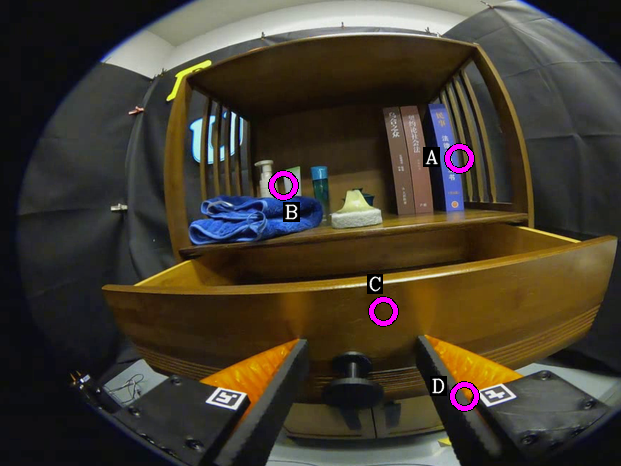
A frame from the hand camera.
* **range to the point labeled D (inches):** 2.1
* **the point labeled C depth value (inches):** 5.1
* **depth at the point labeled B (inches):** 25.3
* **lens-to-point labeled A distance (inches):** 16.3
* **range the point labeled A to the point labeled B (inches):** 17.9
